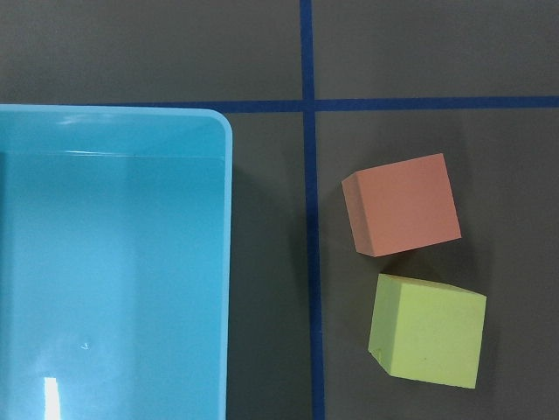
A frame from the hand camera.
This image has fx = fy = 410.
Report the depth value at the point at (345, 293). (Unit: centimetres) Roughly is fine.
Approx. 34 centimetres

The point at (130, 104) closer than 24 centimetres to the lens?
No

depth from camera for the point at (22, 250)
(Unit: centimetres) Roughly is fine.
Approx. 33 centimetres

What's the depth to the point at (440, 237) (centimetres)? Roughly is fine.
Approx. 28 centimetres

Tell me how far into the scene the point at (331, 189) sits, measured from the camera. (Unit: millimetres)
Approx. 340 millimetres

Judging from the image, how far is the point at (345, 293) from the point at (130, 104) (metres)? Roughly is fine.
Approx. 0.24 metres

